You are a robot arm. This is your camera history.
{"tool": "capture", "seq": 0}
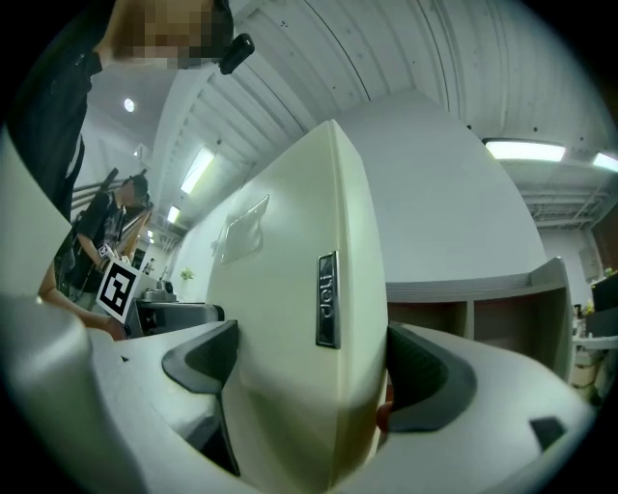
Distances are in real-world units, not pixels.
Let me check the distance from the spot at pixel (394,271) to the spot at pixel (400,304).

0.4 ft.

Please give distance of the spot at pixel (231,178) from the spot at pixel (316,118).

5.2 ft.

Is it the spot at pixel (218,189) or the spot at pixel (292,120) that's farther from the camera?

The spot at pixel (218,189).

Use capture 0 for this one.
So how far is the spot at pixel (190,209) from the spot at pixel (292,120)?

10.6 ft.

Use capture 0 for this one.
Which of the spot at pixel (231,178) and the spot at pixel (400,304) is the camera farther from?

The spot at pixel (231,178).

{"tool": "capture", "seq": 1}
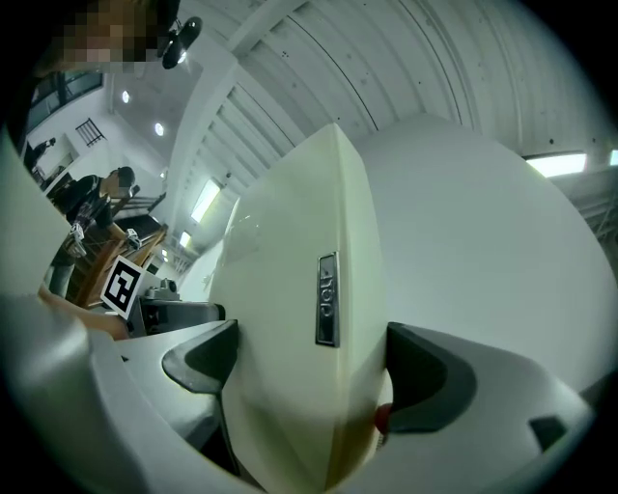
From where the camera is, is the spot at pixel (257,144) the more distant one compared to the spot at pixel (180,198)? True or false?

False.

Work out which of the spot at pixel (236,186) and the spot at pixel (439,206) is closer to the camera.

The spot at pixel (439,206).

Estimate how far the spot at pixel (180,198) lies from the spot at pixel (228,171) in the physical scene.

5.3 ft.

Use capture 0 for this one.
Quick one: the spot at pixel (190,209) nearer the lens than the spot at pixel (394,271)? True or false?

False.

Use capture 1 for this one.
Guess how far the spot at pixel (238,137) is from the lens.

4.2 ft.

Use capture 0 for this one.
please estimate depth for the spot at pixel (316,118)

3.9 ft.

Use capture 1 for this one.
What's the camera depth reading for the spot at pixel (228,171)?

5.4 ft.

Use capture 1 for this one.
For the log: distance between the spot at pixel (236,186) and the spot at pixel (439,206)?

7.2 ft.

